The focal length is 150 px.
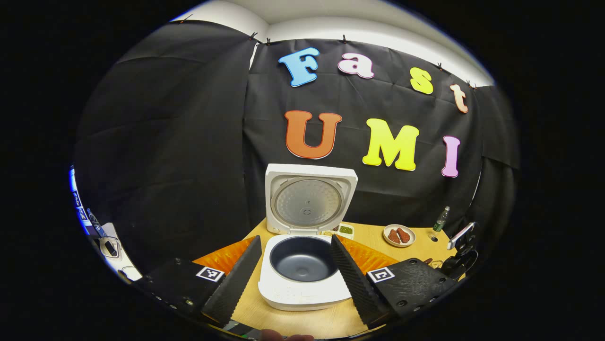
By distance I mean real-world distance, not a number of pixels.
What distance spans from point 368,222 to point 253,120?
0.975m

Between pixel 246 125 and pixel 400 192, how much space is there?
99.0 centimetres

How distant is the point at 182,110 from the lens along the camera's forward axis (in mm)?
471

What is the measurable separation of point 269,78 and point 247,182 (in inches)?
28.82

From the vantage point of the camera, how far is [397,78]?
1.911 feet

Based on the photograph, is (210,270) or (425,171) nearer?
(210,270)

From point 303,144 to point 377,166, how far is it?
435 mm

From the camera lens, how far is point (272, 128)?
790mm

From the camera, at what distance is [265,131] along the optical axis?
0.793 m

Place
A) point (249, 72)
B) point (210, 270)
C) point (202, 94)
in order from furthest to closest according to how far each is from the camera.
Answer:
point (249, 72) > point (202, 94) > point (210, 270)

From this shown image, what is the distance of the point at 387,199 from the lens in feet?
2.535

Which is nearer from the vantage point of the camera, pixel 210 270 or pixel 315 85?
pixel 210 270

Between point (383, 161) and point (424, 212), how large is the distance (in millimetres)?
513

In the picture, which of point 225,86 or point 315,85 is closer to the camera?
point 225,86

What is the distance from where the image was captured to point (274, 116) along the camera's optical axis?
77.6cm

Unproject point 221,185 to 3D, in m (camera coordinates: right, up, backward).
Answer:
(-0.438, -0.077, -0.735)

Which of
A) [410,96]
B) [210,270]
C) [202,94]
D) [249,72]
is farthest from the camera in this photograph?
[249,72]

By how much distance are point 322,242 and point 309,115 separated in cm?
68.9

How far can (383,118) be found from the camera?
0.692 m

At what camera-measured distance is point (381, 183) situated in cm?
76.8

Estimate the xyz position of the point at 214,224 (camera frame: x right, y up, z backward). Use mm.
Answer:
(-509, -338, -716)

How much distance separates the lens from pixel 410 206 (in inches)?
29.33

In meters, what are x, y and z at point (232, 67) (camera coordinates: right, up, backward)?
(-0.403, 0.682, -0.588)
